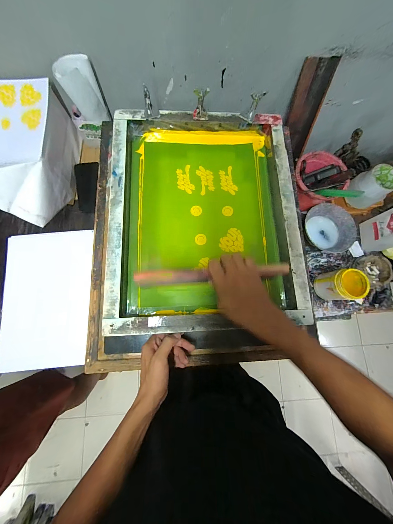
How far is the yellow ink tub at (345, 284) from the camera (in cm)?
56.4
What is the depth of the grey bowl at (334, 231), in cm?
62.1
